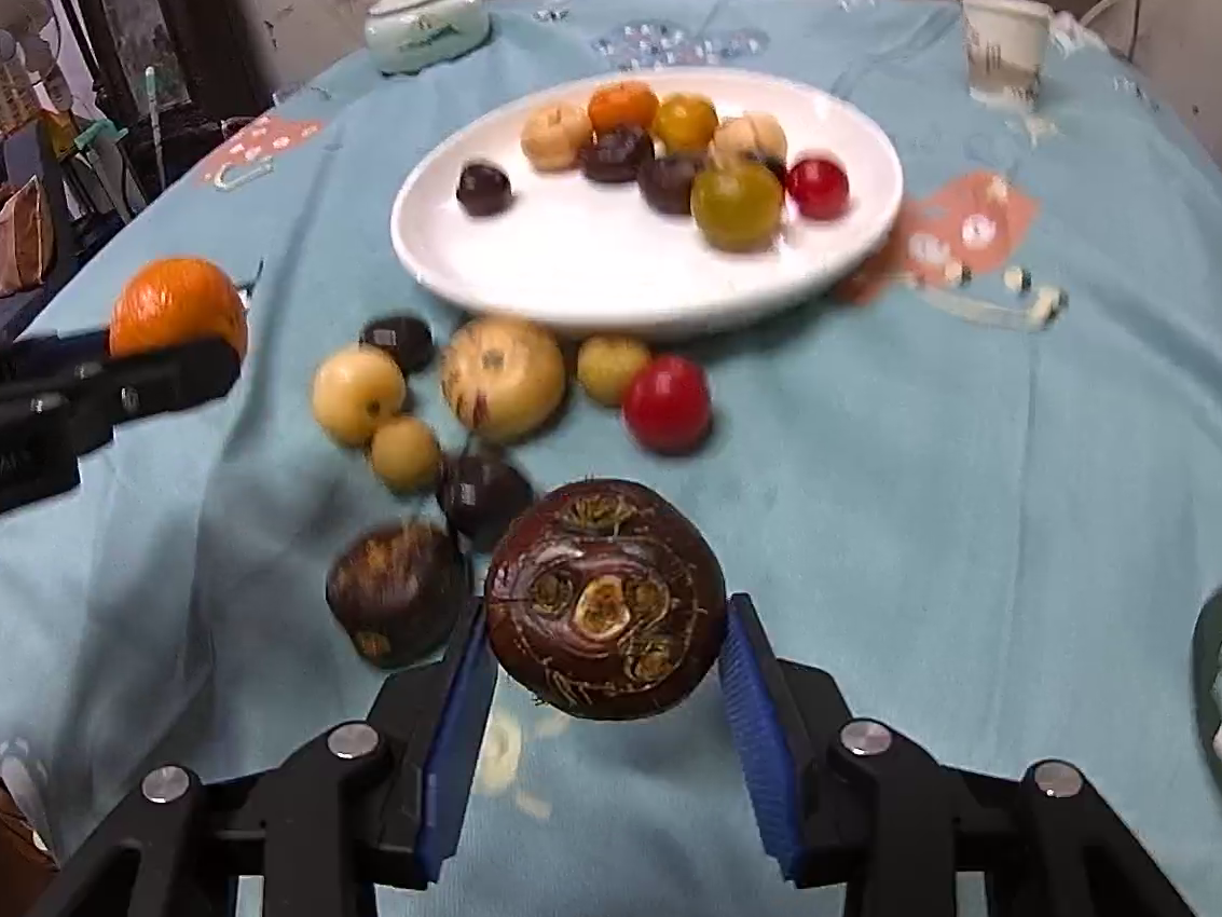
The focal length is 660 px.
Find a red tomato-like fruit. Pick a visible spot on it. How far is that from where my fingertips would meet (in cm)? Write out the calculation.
Where the fingertips would meet: pixel (618, 628), depth ≈ 12.9 cm
Red tomato-like fruit: pixel (666, 410), depth ≈ 21.4 cm
Forward = object depth - fingertip depth = 21.4 - 12.9 = 8.5 cm
Right of the fingertips ≈ 1.6 cm
Down from the fingertips ≈ -4.8 cm
Straight-line distance = sqrt(forward^2 + right^2 + down^2) = sqrt(8.5^2 + 1.6^2 + (-4.8)^2) = 9.9 cm
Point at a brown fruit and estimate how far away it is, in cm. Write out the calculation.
Pixel: (606, 586)
Edge pixels: (508, 530), (705, 672)
Apparent size = sqrt((705 - 508)^2 + (672 - 530)^2) = 243 px
Real size ≈ 4.2 cm
Depth = focal length * real size / apparent size = 660 * 4.2 / 243 = 11.4 cm
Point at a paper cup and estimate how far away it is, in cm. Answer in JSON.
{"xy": [1007, 30], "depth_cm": 32.9}
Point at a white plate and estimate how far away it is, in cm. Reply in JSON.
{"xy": [576, 259], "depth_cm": 30.5}
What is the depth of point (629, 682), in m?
0.104
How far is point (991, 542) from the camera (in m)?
0.183
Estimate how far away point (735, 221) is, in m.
0.275
